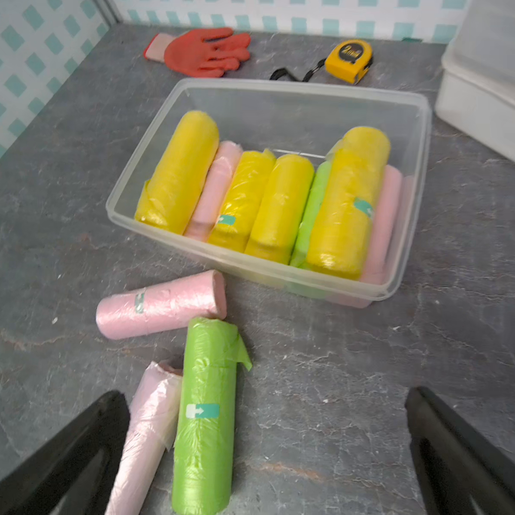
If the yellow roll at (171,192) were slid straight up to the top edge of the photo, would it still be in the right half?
No.
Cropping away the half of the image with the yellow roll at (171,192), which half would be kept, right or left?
Right.
